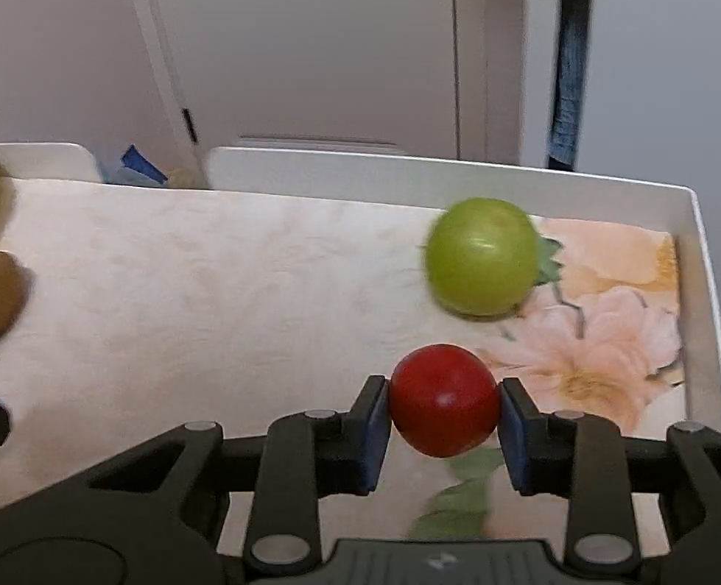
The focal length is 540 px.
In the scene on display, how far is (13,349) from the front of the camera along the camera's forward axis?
0.28 metres

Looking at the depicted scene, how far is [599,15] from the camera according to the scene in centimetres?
25.2

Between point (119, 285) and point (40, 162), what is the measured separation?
0.564 feet

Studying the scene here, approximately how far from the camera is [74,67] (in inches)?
43.18

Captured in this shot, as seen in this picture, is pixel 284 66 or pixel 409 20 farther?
pixel 284 66

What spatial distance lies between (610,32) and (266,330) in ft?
0.80

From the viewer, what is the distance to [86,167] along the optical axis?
362mm

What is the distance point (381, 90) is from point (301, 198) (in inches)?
39.48

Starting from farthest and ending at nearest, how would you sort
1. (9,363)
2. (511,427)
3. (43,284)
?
(43,284) → (9,363) → (511,427)

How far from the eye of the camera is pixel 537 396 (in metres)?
0.21

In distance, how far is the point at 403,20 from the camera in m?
1.07

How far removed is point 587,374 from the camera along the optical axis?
0.22m

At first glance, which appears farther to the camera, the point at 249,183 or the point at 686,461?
the point at 249,183

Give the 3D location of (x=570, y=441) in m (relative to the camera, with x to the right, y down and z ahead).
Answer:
(0.039, 0.029, 0.096)

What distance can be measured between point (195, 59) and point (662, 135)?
1.30m

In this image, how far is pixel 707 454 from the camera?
7.6cm

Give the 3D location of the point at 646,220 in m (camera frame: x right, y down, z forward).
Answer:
(0.144, -0.036, 0.250)

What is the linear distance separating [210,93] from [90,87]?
34.3cm

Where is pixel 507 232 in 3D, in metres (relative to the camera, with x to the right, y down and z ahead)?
(0.061, -0.025, 0.221)

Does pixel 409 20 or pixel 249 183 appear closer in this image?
pixel 249 183

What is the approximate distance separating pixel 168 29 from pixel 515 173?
52.02 inches

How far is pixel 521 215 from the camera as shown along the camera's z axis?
22.7cm

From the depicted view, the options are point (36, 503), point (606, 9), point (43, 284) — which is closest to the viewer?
point (36, 503)
